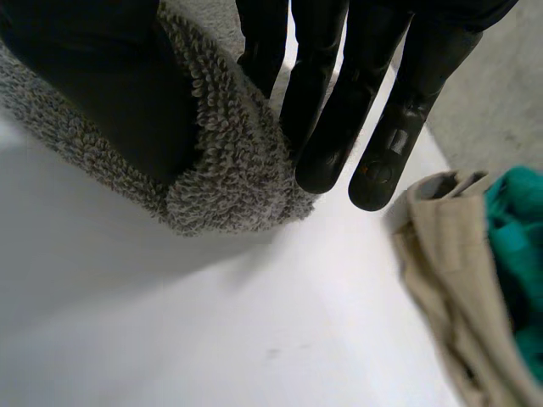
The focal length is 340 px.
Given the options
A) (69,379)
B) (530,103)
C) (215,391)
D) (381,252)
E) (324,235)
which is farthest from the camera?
(530,103)

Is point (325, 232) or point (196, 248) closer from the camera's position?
point (196, 248)

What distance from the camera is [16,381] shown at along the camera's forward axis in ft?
0.319

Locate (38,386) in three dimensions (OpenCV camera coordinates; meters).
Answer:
(-0.069, 0.056, 0.100)

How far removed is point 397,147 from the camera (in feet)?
0.369

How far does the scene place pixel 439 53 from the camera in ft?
0.322

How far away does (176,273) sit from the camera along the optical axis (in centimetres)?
14.7

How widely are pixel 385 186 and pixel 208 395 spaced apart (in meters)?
0.108

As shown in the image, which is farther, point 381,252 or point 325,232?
point 381,252

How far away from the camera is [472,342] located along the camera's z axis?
26.1 cm

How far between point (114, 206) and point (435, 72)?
129 mm

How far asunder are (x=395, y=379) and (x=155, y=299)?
0.598 ft

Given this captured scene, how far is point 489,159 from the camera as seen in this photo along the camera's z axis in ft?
1.959

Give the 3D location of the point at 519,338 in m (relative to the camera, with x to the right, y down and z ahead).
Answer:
(0.202, 0.111, 0.267)

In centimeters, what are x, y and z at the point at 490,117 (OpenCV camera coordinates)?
(38.8, -14.5, 57.8)

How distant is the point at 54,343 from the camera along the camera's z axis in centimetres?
10.7

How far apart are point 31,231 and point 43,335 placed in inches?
1.39

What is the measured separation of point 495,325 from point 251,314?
0.655ft

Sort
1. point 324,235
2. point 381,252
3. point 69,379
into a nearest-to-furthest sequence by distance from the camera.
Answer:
point 69,379
point 324,235
point 381,252

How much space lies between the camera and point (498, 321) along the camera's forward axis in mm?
249

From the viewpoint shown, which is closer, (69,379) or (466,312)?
(69,379)

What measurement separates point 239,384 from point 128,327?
0.056 meters

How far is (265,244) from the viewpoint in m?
0.193
